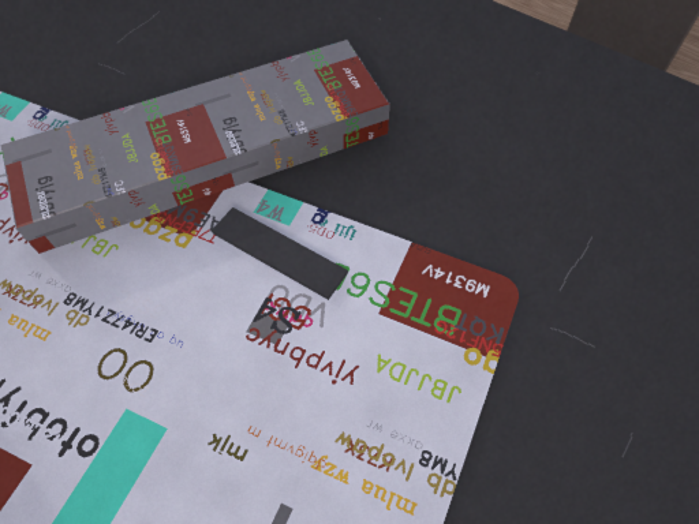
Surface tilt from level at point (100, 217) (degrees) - 90°
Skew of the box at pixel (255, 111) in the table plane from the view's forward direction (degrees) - 67°
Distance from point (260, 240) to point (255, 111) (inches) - 3 in
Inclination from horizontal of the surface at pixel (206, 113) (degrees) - 0°
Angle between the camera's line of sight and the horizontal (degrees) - 60°
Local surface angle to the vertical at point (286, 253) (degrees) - 90°
